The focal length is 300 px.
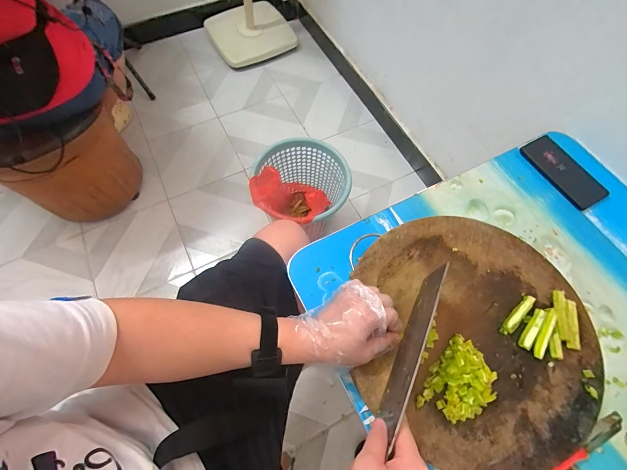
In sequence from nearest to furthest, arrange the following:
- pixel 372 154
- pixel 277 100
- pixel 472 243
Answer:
pixel 472 243 → pixel 372 154 → pixel 277 100

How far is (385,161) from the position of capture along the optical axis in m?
1.181

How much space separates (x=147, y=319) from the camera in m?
0.308

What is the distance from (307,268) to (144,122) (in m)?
1.136

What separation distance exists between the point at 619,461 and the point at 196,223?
3.636ft

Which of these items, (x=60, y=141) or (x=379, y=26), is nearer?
(x=60, y=141)

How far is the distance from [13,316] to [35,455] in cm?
11.5

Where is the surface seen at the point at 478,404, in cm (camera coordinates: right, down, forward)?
(20.4, 21.0, 37.1)

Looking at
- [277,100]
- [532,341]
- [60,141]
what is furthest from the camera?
[277,100]

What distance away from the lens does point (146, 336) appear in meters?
0.302

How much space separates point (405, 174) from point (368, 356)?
918mm

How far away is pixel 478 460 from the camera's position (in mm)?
356

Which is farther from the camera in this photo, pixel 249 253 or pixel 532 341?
pixel 249 253

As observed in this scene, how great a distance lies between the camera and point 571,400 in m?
0.383

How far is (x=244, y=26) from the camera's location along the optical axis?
56.15 inches

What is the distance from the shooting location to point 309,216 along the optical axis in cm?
76.3

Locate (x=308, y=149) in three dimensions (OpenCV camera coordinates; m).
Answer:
(-0.015, -0.254, 0.885)

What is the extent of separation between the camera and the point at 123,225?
3.445 ft

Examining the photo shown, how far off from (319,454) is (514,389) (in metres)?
0.593

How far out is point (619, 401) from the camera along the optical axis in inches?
16.64

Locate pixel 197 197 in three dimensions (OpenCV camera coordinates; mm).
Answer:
(-427, -139, 1107)

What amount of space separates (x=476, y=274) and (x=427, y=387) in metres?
0.180

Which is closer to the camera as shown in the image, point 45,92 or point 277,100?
point 45,92
